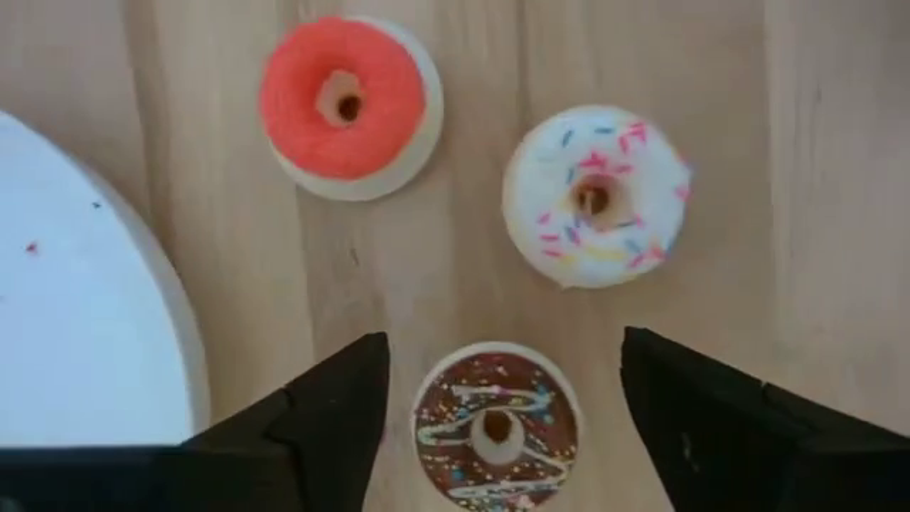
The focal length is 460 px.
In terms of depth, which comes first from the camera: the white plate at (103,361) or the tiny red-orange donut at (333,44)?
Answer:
tiny red-orange donut
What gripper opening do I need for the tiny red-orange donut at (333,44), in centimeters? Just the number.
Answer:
4
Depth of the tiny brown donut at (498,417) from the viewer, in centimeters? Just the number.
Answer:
13
